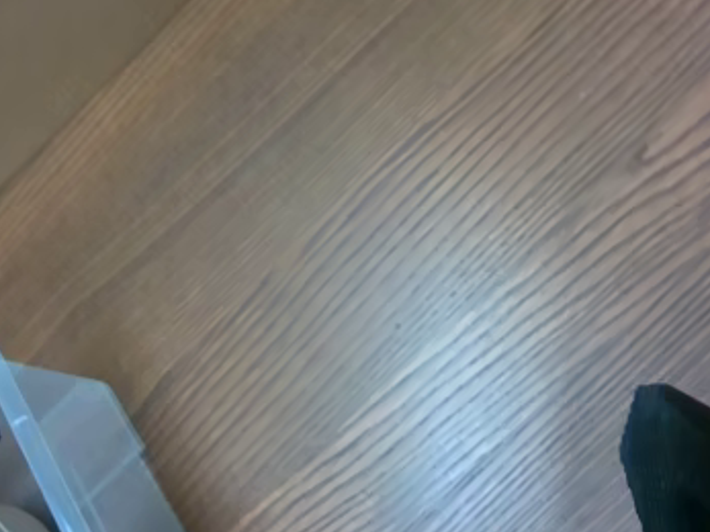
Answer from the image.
- distance, fingertips to the container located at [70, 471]: 0.350 metres
